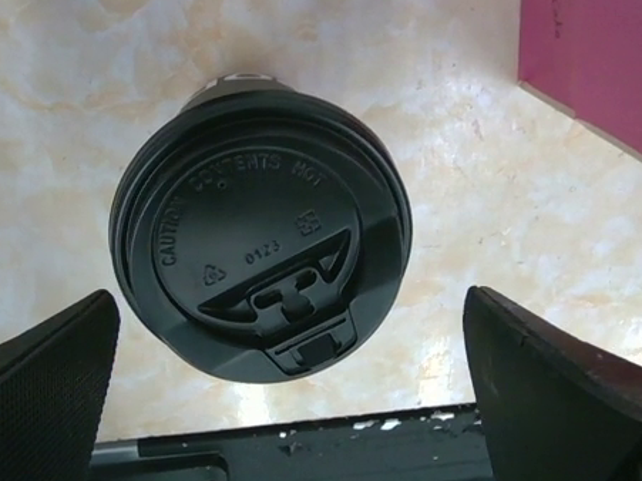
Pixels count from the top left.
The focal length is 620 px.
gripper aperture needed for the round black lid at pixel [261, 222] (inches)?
Probably around 3.2in.
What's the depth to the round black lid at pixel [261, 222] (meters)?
0.163m.
